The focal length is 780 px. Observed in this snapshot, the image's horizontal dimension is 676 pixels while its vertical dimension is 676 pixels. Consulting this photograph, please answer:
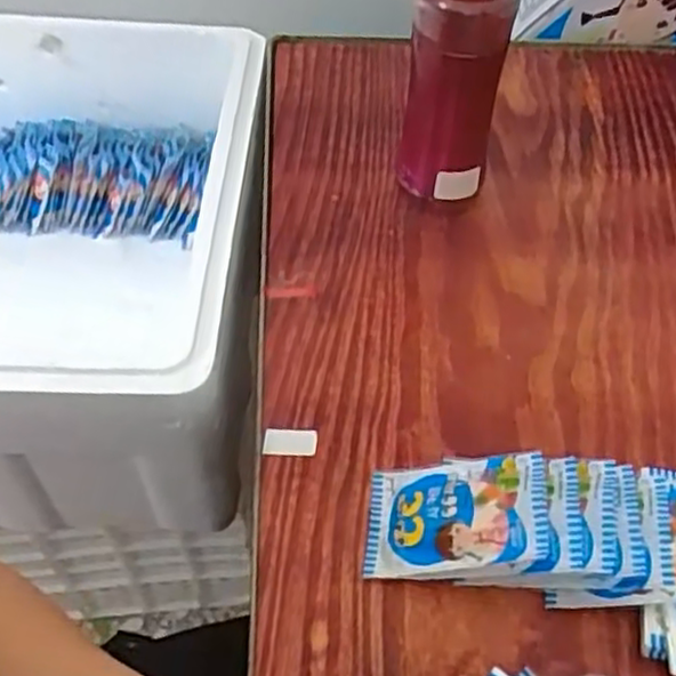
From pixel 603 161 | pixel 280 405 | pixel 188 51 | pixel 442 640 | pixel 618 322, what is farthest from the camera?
pixel 188 51

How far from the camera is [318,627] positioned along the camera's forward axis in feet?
1.402

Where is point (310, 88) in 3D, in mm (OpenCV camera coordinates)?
(-25, -230, 708)

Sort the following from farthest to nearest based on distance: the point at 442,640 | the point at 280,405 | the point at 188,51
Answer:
the point at 188,51 → the point at 280,405 → the point at 442,640

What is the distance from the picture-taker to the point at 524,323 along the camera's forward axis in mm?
546

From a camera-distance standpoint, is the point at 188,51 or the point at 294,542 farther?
the point at 188,51

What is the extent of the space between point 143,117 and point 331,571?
532 millimetres

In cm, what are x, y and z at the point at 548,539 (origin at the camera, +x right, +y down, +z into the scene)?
(11.2, 10.7, 41.3)

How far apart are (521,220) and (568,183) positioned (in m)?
0.065

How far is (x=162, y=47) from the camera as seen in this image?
73.4cm

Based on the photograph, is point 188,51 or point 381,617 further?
point 188,51

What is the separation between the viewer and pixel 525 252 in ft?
1.925

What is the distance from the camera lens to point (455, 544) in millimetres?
429

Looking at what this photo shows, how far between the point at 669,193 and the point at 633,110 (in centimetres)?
11.5

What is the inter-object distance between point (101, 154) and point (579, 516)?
23.31 inches

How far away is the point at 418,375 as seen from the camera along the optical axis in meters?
0.526

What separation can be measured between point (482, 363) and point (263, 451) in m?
0.159

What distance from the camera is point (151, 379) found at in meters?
0.496

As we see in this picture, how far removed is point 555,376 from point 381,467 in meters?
0.137

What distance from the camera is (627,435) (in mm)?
498

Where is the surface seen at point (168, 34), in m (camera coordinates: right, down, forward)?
(-0.160, -0.287, 0.734)

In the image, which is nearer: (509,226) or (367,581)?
(367,581)

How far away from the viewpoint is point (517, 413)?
1.638 feet
